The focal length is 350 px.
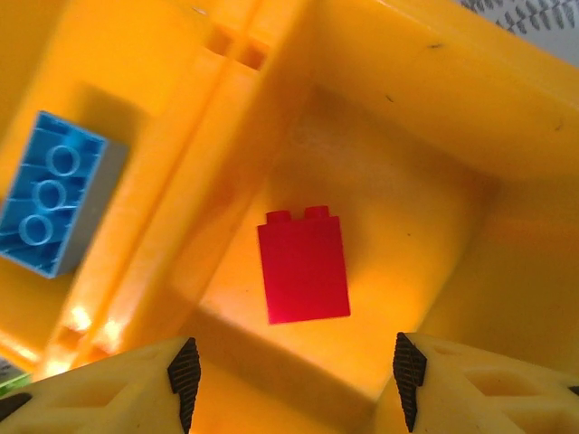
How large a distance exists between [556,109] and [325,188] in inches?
3.57

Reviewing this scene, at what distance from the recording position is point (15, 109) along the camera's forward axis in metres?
0.165

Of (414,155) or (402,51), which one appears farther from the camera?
(414,155)

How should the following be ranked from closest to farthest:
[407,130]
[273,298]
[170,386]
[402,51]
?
[170,386] → [402,51] → [273,298] → [407,130]

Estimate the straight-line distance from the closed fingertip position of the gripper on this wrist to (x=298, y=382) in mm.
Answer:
88

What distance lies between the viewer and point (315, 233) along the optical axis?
0.438 ft

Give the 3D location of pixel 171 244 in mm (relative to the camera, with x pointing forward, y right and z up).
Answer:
(92, -31, -7)

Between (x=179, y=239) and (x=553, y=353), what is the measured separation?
0.105 m

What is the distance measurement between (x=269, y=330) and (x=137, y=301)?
0.088 m

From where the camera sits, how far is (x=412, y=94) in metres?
0.126

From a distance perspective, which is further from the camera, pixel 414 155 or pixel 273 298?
pixel 414 155

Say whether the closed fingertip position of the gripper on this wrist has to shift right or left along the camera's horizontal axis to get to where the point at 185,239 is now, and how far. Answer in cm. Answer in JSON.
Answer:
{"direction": "left", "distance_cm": 3.0}

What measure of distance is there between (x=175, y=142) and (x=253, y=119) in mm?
22

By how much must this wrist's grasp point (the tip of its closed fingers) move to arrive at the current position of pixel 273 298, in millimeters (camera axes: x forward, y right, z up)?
(41, -8, 4)

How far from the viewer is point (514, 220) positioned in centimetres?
14.5

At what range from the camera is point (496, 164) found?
0.476ft

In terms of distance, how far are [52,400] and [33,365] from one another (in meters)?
0.100

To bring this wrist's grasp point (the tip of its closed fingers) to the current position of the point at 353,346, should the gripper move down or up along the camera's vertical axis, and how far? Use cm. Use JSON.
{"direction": "down", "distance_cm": 2.6}

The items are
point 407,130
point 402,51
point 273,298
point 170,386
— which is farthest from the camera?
point 407,130

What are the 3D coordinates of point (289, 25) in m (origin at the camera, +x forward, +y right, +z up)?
(0.087, -0.001, 0.047)

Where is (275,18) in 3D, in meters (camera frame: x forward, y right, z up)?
(0.087, -0.004, 0.049)

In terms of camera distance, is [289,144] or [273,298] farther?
[289,144]

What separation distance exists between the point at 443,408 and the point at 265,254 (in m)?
0.081

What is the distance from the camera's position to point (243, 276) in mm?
168

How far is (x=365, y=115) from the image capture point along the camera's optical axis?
161 mm

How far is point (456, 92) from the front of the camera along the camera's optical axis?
0.365 feet

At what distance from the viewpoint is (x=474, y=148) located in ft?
0.470
